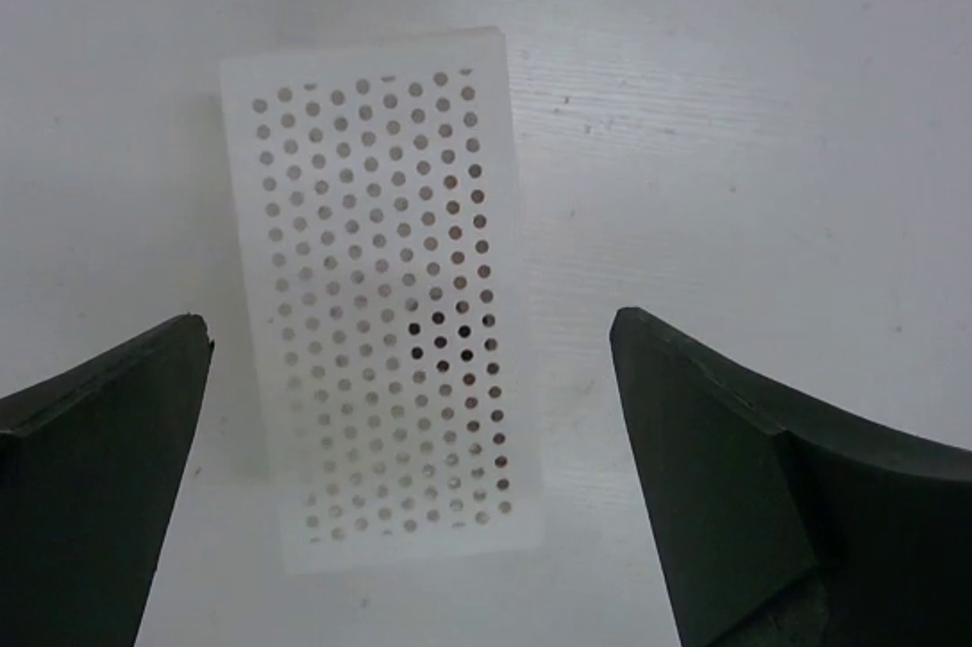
[request] would the white perforated box be more than 5 cm across
(Y/N)
[reply] Y.
[request] Give me a length estimate for the white perforated box. [centimetres]
[reply] 18.9 cm.
[request] What's the distance from my viewpoint to the white perforated box (centimetres)?
[reply] 24.8 cm.
